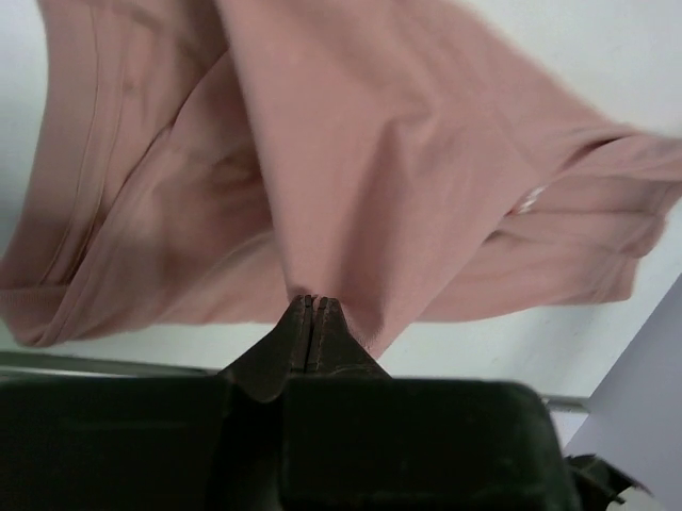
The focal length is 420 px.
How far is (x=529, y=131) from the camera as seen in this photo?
316 mm

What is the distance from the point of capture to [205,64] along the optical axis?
0.637 ft

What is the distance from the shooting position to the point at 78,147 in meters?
0.184

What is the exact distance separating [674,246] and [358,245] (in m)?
0.614

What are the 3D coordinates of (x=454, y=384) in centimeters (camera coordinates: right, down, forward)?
(1.0, 1.0, 3.4)

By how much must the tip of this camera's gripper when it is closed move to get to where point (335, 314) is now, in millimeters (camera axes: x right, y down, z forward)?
(6, -1, -27)

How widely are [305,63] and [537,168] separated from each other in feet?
0.716

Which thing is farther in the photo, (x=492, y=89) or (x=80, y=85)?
(x=492, y=89)

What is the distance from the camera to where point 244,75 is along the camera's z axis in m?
0.191

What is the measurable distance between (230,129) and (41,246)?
0.106 m

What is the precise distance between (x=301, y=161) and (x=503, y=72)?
171 mm

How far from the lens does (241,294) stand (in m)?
0.265

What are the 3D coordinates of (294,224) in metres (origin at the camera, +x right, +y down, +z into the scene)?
(-0.019, -0.018, 0.211)

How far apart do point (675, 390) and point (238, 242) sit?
0.797 metres

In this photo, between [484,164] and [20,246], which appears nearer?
[20,246]

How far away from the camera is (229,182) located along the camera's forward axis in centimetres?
22.9

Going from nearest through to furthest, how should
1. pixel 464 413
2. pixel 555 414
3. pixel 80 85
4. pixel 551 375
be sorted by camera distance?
pixel 464 413
pixel 80 85
pixel 551 375
pixel 555 414

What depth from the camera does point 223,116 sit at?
20.5cm

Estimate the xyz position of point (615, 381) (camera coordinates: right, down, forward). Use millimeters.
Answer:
(508, 220, 744)

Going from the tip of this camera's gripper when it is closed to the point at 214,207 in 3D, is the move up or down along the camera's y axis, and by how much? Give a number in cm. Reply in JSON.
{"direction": "up", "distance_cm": 4.6}

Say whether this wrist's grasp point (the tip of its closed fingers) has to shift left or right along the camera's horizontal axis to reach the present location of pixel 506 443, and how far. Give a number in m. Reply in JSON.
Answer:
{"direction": "right", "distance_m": 0.018}

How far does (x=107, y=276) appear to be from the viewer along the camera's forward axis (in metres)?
0.215

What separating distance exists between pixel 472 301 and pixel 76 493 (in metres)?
0.389

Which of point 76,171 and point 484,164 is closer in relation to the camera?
point 76,171

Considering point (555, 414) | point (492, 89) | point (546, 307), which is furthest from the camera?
point (555, 414)

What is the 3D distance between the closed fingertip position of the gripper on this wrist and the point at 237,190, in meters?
0.112

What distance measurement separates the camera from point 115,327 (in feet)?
0.751
